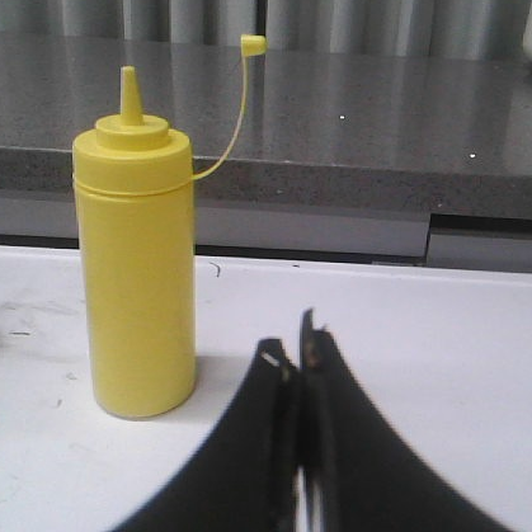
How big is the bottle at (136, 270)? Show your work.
Physical size ≈ 19.9 cm
Opposite edges: (127, 66), (144, 416)
Apparent size = √((144 − 127)² + (416 − 66)²) = 350 px
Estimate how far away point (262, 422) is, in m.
0.08
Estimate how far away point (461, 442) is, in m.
0.37
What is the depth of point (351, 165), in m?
0.53
